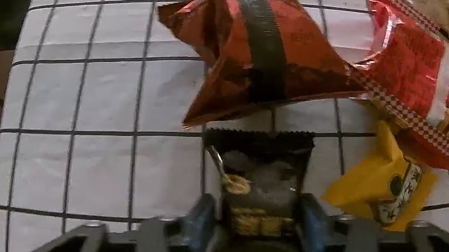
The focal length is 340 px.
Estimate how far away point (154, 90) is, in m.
0.196
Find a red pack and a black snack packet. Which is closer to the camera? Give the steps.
Red pack: pixel (417, 76), depth ~ 18.3 cm
Black snack packet: pixel (261, 167), depth ~ 15.2 cm
Compare the depths: 15.2 < 18.3
Closer: black snack packet
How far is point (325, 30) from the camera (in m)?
0.227
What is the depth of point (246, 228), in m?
0.138
